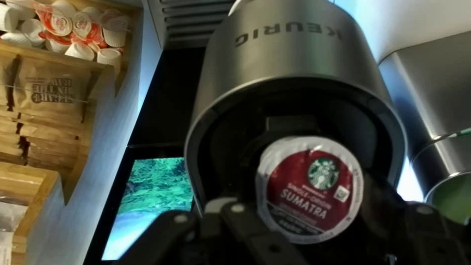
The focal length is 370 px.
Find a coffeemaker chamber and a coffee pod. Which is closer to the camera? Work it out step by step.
Coffeemaker chamber: pixel (359, 131), depth ≈ 18.2 cm
Coffee pod: pixel (310, 190), depth ≈ 15.1 cm
Compare the depths: 15.1 < 18.2
Answer: coffee pod
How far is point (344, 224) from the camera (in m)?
0.153
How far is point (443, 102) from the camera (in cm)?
37.6
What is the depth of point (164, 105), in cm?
34.3
